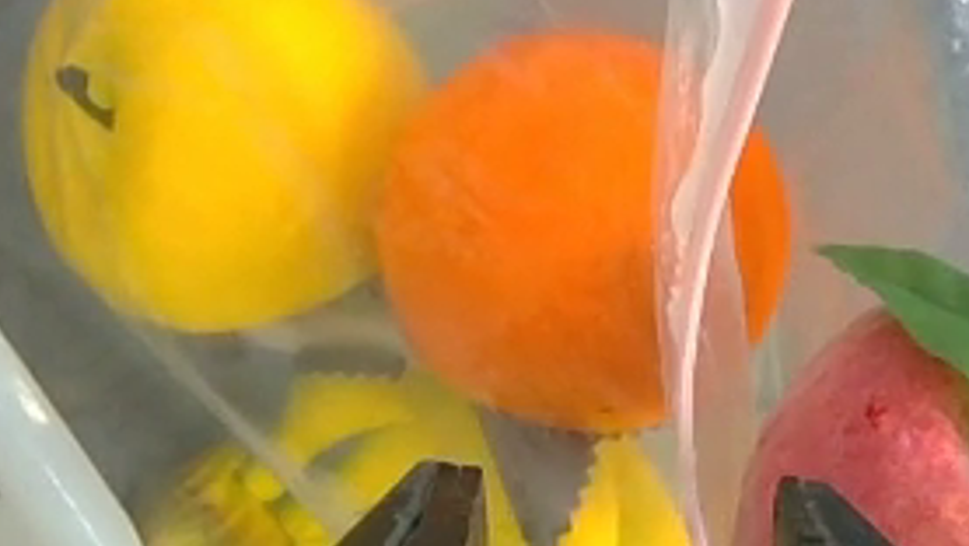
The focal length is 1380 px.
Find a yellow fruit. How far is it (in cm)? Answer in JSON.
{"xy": [218, 96], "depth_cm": 24.1}
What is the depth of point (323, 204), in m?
0.25
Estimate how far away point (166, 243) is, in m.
0.25
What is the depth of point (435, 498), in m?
0.13
